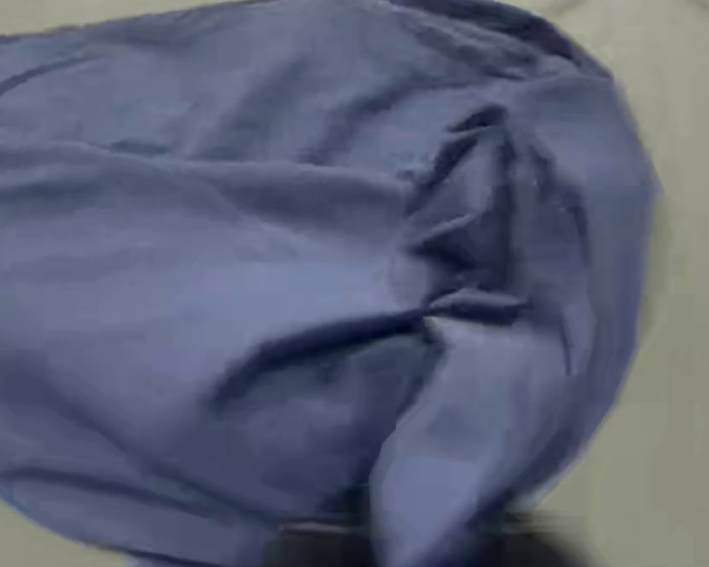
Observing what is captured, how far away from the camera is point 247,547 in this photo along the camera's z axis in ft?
0.349

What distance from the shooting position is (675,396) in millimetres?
119

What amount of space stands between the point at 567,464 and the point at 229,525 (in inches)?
3.46

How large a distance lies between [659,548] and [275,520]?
0.096m

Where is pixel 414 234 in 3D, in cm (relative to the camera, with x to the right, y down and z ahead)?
(1.7, -1.4, 13.9)

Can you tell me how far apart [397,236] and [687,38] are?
0.386 m

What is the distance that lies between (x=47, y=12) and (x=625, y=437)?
0.767 metres

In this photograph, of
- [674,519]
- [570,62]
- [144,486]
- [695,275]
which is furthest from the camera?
[570,62]

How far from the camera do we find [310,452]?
0.102 metres

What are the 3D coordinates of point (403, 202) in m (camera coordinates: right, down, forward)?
(0.015, -0.025, 0.146)

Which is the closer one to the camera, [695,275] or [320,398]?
[320,398]

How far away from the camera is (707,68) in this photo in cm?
27.3

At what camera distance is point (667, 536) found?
9.4 cm

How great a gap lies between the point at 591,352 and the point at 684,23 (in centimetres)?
43.8

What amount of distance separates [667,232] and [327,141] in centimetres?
14.5

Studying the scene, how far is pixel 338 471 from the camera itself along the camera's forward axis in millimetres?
99

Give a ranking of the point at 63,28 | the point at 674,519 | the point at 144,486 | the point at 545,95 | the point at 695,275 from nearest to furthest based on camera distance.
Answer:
the point at 674,519 < the point at 144,486 < the point at 695,275 < the point at 545,95 < the point at 63,28

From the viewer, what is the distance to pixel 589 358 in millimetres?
125

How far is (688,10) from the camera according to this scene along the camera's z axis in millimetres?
387

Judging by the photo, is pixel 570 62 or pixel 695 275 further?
pixel 570 62

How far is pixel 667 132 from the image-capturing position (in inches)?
8.24

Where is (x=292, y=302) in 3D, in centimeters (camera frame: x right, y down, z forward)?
(-1.6, 0.5, 12.3)
